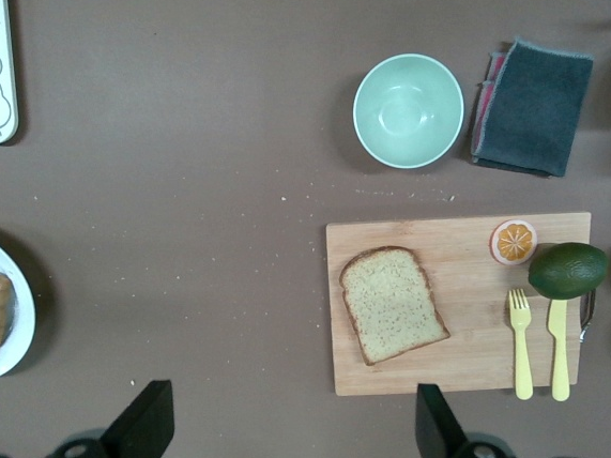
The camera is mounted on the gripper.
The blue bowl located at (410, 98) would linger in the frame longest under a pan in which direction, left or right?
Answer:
Right.
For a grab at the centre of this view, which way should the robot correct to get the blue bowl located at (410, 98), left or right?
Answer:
Right.
